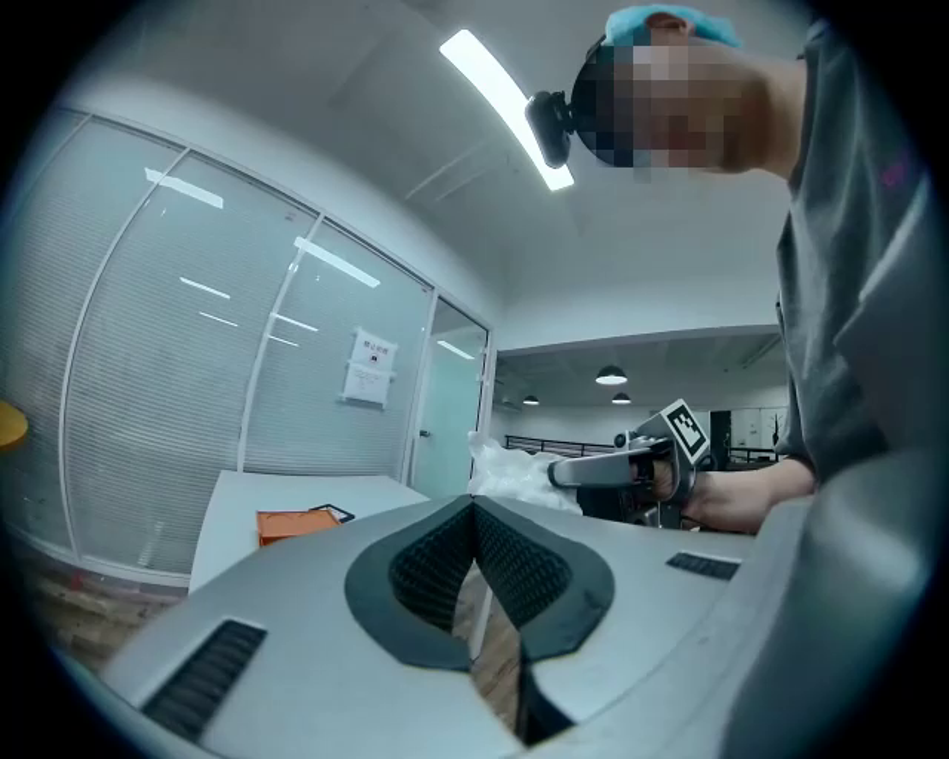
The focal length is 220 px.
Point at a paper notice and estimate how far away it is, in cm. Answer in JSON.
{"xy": [369, 371], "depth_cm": 145.5}
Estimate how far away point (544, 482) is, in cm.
18.4
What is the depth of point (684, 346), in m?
4.067
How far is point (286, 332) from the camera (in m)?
1.046
